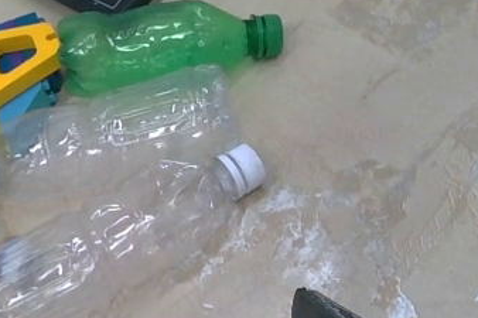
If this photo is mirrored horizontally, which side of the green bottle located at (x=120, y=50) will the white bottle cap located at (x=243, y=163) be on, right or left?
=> Left
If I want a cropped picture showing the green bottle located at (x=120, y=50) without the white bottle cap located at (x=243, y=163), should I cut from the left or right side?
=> Right
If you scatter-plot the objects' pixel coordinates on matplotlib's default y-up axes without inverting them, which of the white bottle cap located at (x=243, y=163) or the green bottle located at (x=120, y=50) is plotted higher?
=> The white bottle cap
